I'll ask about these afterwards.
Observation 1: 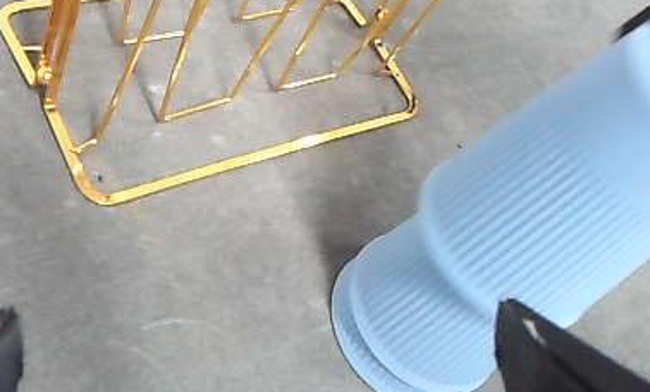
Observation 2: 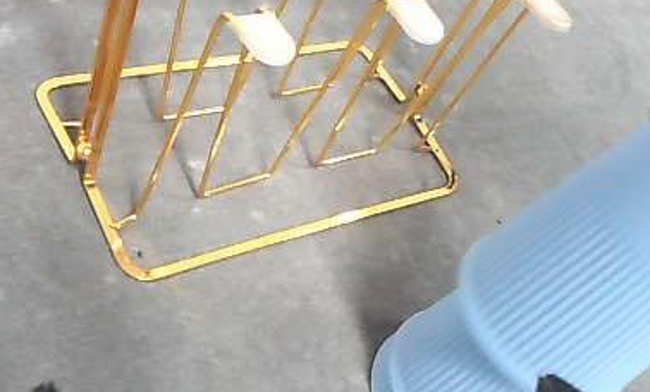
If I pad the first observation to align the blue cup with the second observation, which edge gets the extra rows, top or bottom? Top
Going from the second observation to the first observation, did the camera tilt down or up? Down
